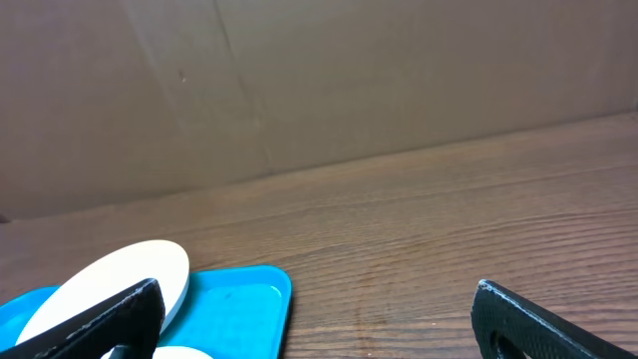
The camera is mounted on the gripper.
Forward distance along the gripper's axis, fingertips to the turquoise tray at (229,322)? 16.6 cm
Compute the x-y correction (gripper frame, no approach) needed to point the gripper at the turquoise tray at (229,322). Left 8.9 cm, down 20.0 cm
